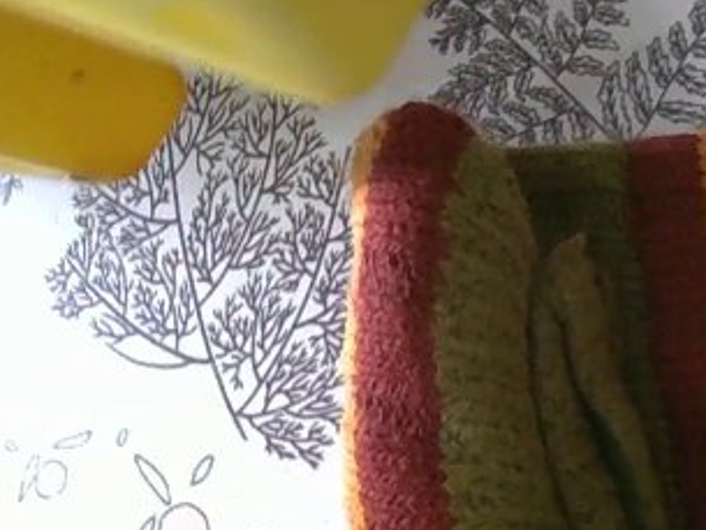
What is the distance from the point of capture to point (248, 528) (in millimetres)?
125

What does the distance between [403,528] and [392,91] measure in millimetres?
71

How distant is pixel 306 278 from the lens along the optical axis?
13.1 centimetres

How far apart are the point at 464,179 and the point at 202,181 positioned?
0.062m

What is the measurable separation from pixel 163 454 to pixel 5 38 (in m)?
0.061

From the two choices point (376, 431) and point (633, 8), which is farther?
point (633, 8)

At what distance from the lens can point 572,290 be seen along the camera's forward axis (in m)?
0.099

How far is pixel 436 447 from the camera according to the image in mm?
83

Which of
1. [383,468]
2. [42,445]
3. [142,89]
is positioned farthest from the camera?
[42,445]

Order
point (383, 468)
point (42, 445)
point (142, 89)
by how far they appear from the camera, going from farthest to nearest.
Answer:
point (42, 445) → point (142, 89) → point (383, 468)

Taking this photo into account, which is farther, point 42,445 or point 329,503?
point 42,445

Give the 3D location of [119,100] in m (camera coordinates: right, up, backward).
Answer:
(-0.025, 0.018, -0.106)

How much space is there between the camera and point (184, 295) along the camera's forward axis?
0.140m

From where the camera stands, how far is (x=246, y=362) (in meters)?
0.132

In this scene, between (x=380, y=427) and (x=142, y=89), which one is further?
(x=142, y=89)

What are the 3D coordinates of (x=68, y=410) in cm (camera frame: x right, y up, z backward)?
(-4.3, -2.3, -14.4)

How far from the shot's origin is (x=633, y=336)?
0.101 metres

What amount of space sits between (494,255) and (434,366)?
0.014 m

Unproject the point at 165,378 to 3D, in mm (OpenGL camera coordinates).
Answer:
(-27, -17, -138)

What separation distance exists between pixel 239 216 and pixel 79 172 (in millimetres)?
37

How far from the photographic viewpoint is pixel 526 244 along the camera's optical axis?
0.317 feet

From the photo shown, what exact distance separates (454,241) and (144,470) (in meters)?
0.069

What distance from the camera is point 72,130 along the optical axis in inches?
4.09
